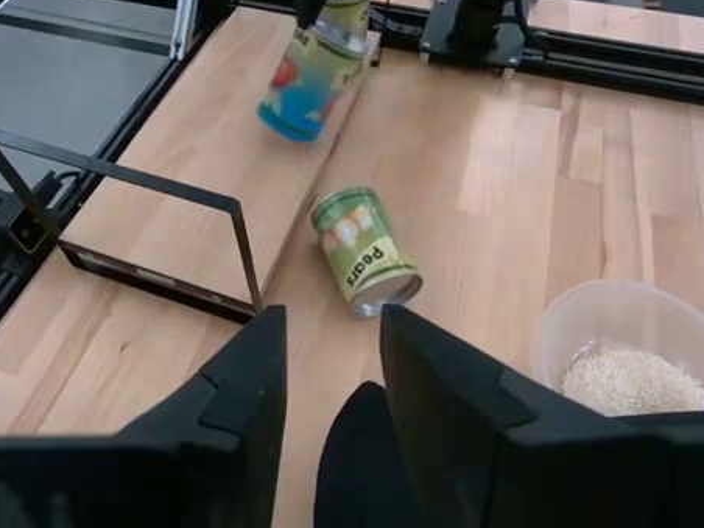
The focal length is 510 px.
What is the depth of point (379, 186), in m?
0.541
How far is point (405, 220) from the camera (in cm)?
51.5
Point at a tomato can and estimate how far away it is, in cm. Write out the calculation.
Position in the image: (318, 69)
Edges: (285, 136), (338, 30)
Apparent span = √((338 - 285)² + (136 - 30)²) = 119 px
Physical span ≈ 10.7 cm
Depth = focal length × physical span / apparent span = 510 × 10.7 / 119 = 45.9 cm
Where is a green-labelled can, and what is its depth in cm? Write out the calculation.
Position in the image: (377, 278)
Edges: (332, 267), (393, 234)
Apparent span = √((393 - 332)² + (267 - 234)²) = 69 px
Physical span ≈ 6.0 cm
Depth = focal length × physical span / apparent span = 510 × 6.0 / 69 = 44.3 cm
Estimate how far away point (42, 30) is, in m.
2.114
